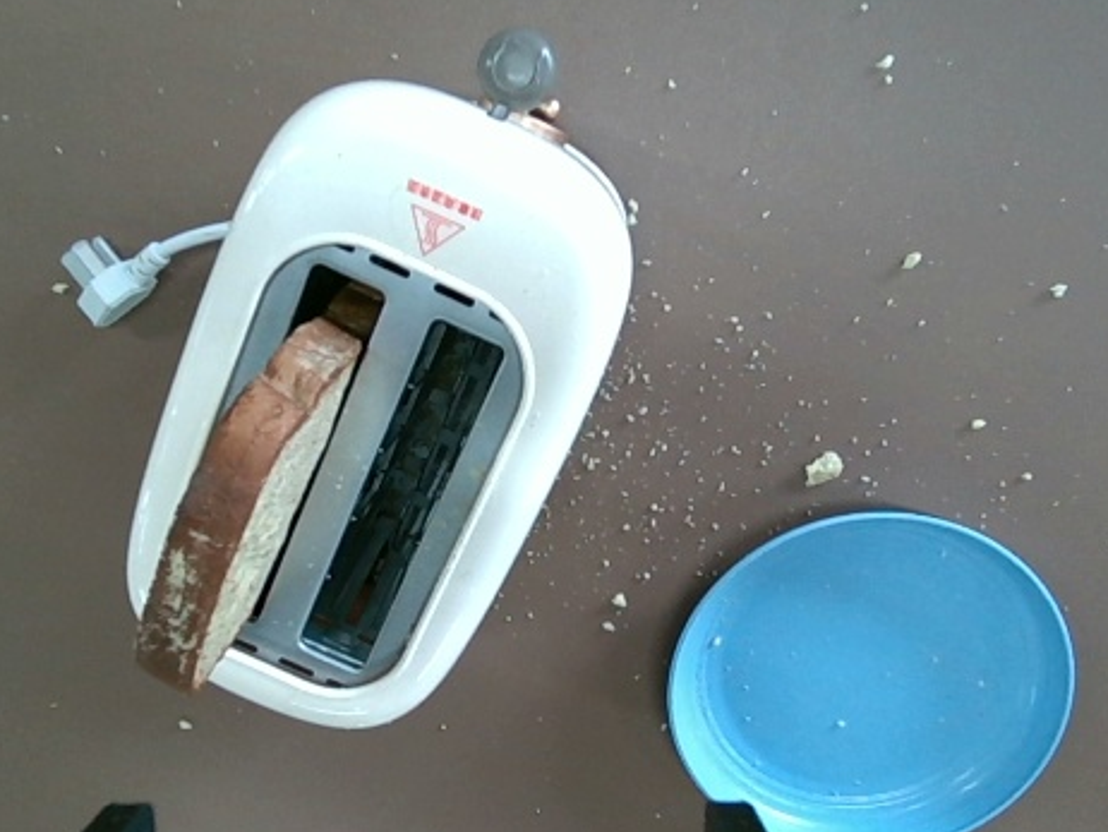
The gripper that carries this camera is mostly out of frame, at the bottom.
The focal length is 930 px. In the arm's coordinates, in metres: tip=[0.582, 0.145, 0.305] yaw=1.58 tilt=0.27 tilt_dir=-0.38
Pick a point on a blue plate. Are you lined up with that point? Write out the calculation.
Blue plate: pixel (876, 670)
Where the gripper would land: (508, 508)
Error right in the picture: about 0.176 m
Error up in the picture: about -0.147 m
Picture right, in the arm's axes = (cos(yaw), sin(yaw)) = (cos(1.58), sin(1.58)) = (-0.009, 1.000)
Picture up, in the arm's axes = (-sin(yaw), cos(yaw)) = (-1.000, -0.009)
Move = error right * picture right + error up * picture up = 0.176 * (-0.009, 1.000) + (-0.147) * (-1.000, -0.009) = (0.145, 0.177) m
New position = tip + move = (0.582, 0.145) + (0.145, 0.177) = (0.727, 0.322) m
Distance to move = sqrt(0.145^2 + 0.177^2) = 0.229 m
Lined up (within 0.02 m)? 0.229 >= 0.02, so no
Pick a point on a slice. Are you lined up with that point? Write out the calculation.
Slice: pixel (262, 449)
Where the gripper would land: (508, 508)
Error right in the picture: about -0.058 m
Error up in the picture: about 0.041 m
Picture right, in the arm's axes = (cos(yaw), sin(yaw)) = (cos(1.58), sin(1.58)) = (-0.009, 1.000)
Picture up, in the arm's axes = (-sin(yaw), cos(yaw)) = (-1.000, -0.009)
Move = error right * picture right + error up * picture up = -0.058 * (-0.009, 1.000) + 0.041 * (-1.000, -0.009) = (-0.040, -0.058) m
New position = tip + move = (0.582, 0.145) + (-0.040, -0.058) = (0.542, 0.087) m
Distance to move = sqrt((-0.040)^2 + (-0.058)^2) = 0.070 m
Lined up (within 0.02 m)? 0.070 >= 0.02, so no
